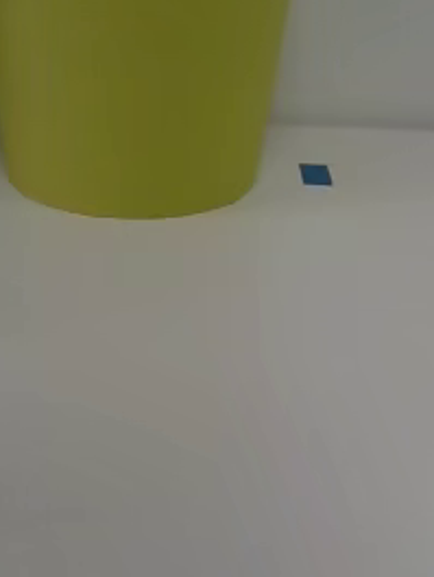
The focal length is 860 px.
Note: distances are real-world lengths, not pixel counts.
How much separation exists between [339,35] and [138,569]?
479 mm

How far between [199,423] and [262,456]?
0.029 metres

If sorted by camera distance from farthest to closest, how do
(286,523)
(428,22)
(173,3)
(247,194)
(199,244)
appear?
(428,22) > (247,194) > (199,244) > (173,3) > (286,523)

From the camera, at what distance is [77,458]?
299 mm

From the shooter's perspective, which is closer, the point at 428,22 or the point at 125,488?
the point at 125,488

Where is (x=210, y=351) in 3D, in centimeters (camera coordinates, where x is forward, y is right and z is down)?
(36.8, -0.3, 2.8)

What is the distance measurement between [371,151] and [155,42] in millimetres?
227

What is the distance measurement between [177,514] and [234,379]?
0.084m

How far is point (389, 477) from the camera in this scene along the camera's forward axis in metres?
0.302

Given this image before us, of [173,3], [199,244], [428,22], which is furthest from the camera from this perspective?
[428,22]

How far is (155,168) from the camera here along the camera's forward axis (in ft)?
1.558

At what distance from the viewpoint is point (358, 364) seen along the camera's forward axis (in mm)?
367

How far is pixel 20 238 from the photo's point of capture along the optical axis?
45.6 cm

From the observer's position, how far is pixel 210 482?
0.963 ft

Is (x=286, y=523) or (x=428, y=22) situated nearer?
(x=286, y=523)

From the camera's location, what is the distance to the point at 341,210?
0.520 m

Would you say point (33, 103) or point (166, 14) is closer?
point (166, 14)

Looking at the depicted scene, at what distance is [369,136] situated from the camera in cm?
64.7

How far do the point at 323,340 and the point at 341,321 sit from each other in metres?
0.020

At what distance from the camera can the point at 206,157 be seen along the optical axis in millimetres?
487

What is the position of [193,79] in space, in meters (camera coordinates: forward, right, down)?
(0.456, -0.013, -0.108)

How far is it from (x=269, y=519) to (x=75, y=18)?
0.273m

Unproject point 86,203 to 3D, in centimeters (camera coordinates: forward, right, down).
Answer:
(48.5, -7.4, -4.7)
